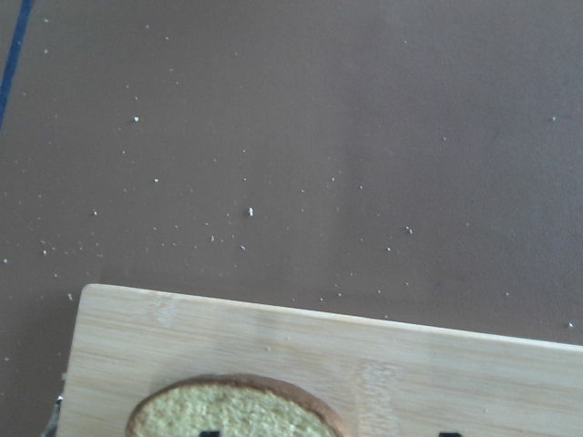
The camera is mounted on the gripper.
I want to know how far the spot at pixel column 434, row 94 is from the camera. A rough figure will do. Tell me briefly. Somewhere near 22 centimetres.
I want to know how far the spot at pixel column 491, row 363 is from the camera. A rough figure will do. Tell me briefly. Somewhere near 19 centimetres.
I want to know how far the spot at pixel column 111, row 320 is from the camera. A rough figure will do. Tell me briefly. Somewhere near 23 centimetres.
I want to know how far the spot at pixel column 215, row 344 is from the camera. A rough figure will do. Tell me briefly. Somewhere near 21 centimetres.
I want to know how far the spot at pixel column 64, row 82 is from the camera. A rough figure will do. Tell me briefly. Somewhere near 28 centimetres.
I want to know how far the spot at pixel column 567, row 67 is from the camera. A rough figure will do. Tell me briefly. Somewhere near 21 centimetres.
